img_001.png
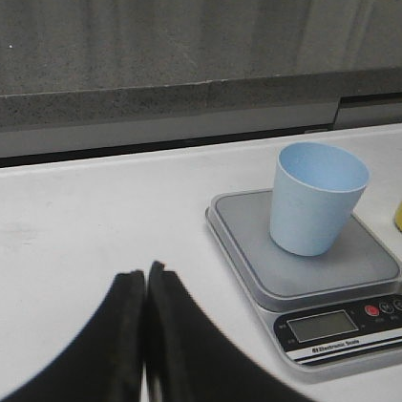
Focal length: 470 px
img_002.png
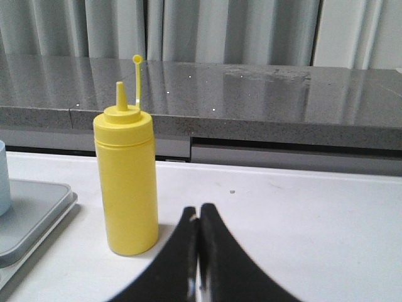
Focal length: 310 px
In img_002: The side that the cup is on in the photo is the left.
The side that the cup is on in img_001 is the right.
